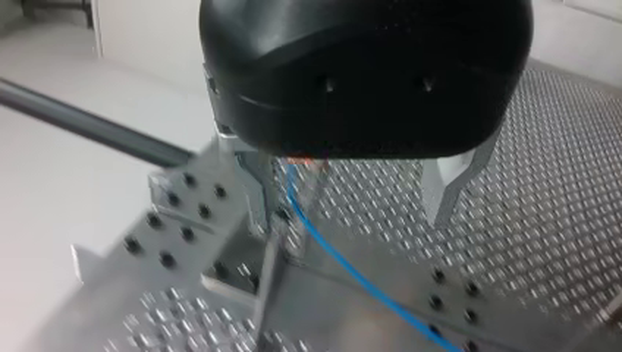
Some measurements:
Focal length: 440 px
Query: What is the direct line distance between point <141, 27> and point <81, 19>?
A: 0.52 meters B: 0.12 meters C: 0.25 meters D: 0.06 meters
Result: A
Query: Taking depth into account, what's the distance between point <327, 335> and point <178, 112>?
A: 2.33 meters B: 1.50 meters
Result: B
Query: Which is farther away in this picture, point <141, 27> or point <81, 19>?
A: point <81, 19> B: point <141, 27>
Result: A
